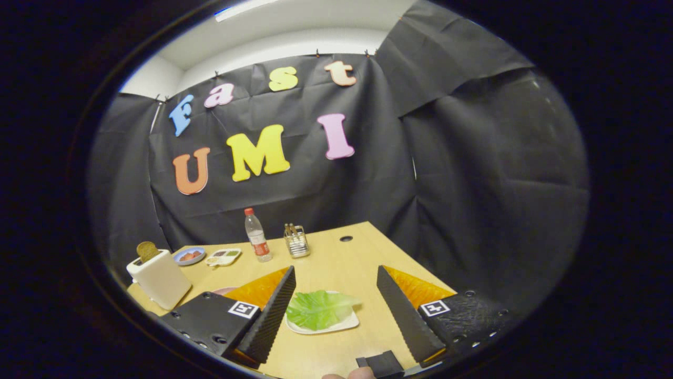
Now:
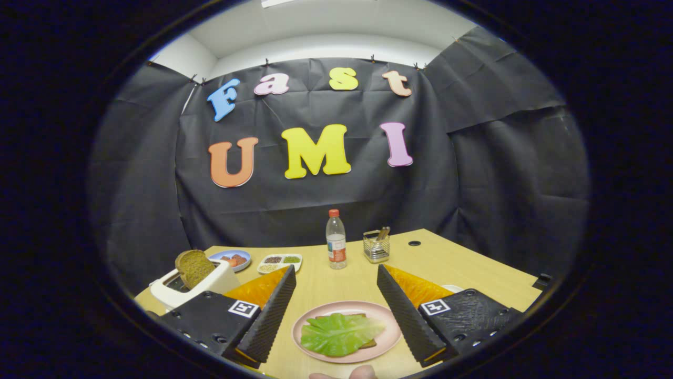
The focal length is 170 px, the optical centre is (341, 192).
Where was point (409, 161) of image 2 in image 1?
[350, 152]
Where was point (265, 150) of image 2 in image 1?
[216, 158]
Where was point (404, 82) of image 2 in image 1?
[348, 71]
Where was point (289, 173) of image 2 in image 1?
[236, 177]
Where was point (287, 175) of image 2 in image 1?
[234, 178]
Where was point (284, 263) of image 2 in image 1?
[225, 257]
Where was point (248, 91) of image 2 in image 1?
[200, 105]
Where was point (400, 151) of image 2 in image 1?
[339, 143]
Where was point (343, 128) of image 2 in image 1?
[280, 128]
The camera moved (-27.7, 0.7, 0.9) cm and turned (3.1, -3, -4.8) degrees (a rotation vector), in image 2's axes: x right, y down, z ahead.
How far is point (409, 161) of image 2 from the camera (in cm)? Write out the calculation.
Same point in image 1: (350, 152)
Lens distortion: too large to triangulate
Depth ≈ 92.8 cm
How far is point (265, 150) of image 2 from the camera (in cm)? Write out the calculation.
Same point in image 1: (216, 158)
Lens distortion: too large to triangulate
Depth ≈ 83.1 cm
